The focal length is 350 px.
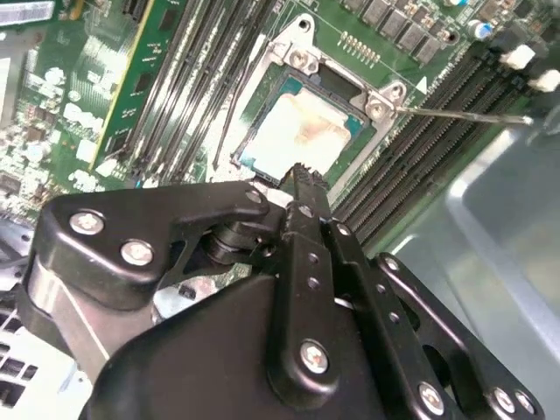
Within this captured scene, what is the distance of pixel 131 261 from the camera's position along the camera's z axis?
6.6 centimetres

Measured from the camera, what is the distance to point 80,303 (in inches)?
2.52

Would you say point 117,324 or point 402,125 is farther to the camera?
point 402,125

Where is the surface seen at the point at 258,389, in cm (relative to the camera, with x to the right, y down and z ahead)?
(-0.3, 3.1, 5.8)

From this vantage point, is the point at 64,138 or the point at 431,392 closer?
the point at 431,392

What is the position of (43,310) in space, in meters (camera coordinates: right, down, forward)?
(-0.049, 0.021, 0.071)

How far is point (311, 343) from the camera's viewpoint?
6.5cm

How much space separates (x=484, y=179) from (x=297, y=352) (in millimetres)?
173

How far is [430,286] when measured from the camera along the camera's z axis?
0.184 m

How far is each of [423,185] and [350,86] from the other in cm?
7.4

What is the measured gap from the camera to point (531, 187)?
16.1 centimetres

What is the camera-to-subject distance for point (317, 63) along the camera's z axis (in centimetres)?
16.3

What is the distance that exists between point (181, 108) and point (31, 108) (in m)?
0.078

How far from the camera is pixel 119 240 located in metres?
0.069

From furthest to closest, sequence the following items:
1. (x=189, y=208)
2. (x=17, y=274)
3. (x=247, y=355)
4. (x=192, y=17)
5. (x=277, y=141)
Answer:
(x=17, y=274), (x=277, y=141), (x=192, y=17), (x=189, y=208), (x=247, y=355)

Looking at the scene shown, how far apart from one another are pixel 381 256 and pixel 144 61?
0.124m

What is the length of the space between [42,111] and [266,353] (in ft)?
0.601

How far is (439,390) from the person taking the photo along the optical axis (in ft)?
0.228

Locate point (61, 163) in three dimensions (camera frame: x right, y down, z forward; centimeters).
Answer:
(-12.4, -2.6, 19.6)

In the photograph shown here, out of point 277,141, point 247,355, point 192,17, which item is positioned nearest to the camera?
point 247,355

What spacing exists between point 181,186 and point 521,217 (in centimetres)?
15.2

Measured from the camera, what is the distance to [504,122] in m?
0.181

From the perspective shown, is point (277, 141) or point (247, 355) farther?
point (277, 141)
